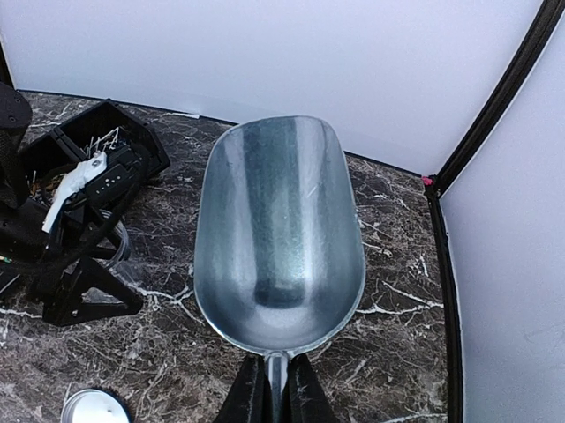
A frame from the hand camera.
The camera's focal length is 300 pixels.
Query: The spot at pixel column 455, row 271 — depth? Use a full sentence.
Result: The camera is separated from the spot at pixel column 455, row 271 by 0.512 m.
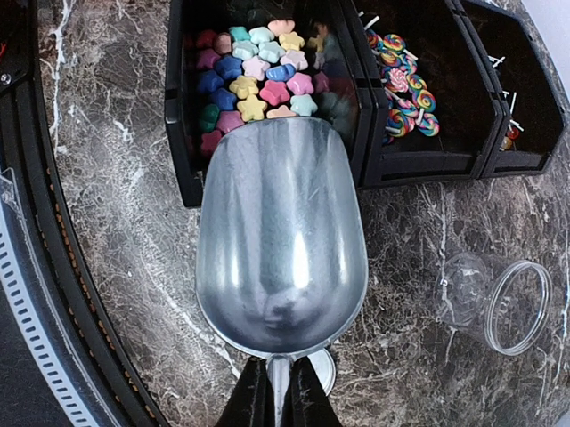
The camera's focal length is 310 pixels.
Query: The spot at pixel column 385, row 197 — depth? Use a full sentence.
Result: The camera is separated from the spot at pixel column 385, row 197 by 0.280 m.
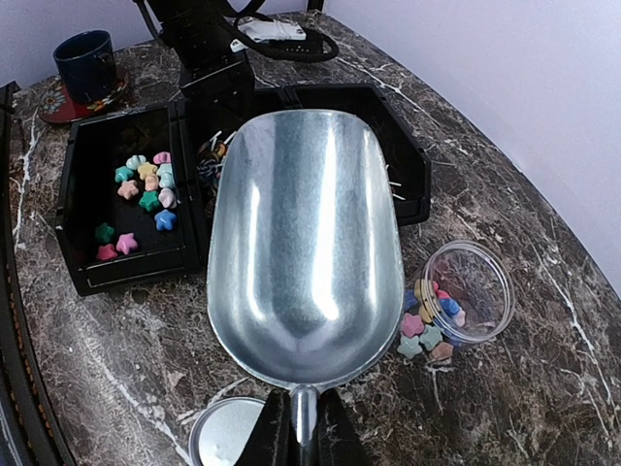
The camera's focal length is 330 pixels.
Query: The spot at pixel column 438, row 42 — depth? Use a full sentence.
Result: The camera is separated from the spot at pixel column 438, row 42 by 0.523 m.
